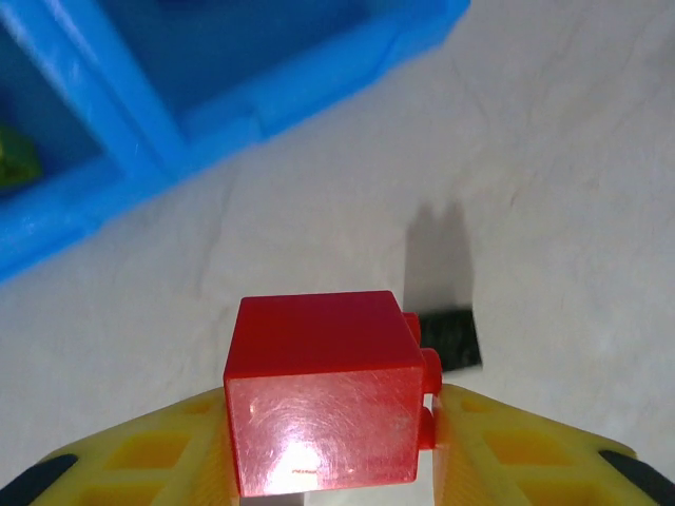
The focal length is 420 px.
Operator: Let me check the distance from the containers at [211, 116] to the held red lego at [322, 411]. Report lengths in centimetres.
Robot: Around 12.9 cm.
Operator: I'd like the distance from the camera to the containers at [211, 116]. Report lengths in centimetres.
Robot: Around 16.4 cm.
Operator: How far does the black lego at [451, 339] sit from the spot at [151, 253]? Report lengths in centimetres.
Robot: Around 15.9 cm.
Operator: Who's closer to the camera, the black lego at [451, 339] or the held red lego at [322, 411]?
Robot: The held red lego.
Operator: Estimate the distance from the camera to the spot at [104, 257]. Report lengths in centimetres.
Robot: Around 20.8 cm.
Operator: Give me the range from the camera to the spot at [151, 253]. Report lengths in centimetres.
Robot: Around 21.1 cm.
